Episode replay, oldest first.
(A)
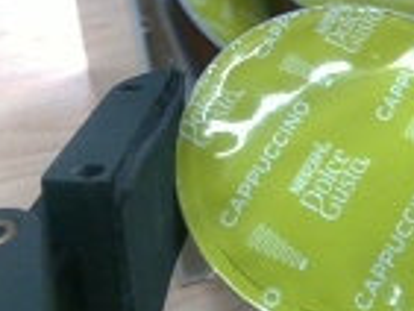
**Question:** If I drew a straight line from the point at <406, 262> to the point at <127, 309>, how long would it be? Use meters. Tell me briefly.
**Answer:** Around 0.034 metres.

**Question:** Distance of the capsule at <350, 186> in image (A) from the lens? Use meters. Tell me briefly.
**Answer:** Depth: 0.080 metres.

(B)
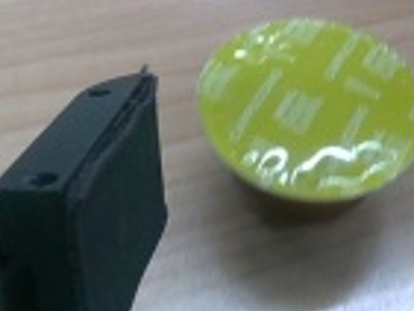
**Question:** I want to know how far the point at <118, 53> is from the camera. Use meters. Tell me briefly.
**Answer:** The point at <118, 53> sits about 0.202 metres away.

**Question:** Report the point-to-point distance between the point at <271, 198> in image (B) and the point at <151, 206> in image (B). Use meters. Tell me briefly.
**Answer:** Roughly 0.071 metres.

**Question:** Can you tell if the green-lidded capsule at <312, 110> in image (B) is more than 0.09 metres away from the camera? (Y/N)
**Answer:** Y

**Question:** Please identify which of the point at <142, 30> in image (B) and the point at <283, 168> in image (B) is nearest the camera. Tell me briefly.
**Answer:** The point at <283, 168> in image (B) is in front.

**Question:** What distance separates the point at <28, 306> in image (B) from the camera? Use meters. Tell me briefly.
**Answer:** 0.080 metres, roughly.

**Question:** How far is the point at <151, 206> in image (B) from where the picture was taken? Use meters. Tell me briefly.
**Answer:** About 0.104 metres from the camera.

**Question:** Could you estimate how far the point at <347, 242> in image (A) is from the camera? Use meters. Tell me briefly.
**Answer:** Roughly 0.078 metres from the viewpoint.

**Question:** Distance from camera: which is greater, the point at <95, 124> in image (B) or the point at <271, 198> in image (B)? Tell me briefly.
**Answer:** That's the point at <271, 198> in image (B).

